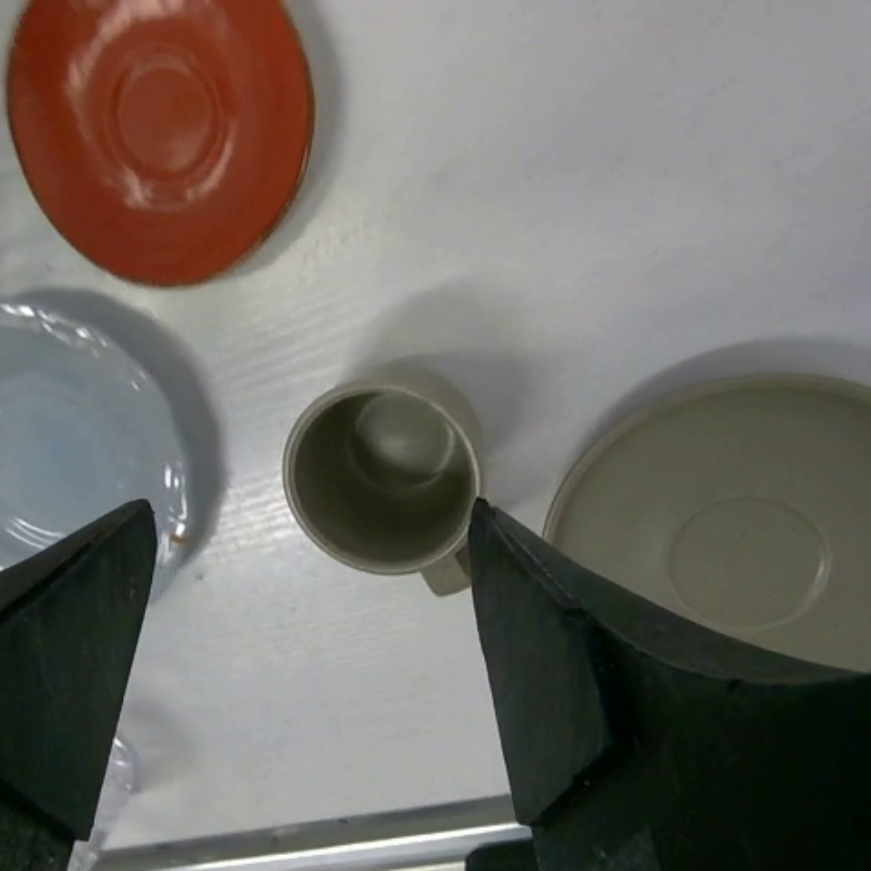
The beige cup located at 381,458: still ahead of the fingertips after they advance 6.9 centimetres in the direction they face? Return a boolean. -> True
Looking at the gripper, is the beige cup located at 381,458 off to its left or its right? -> The answer is right.
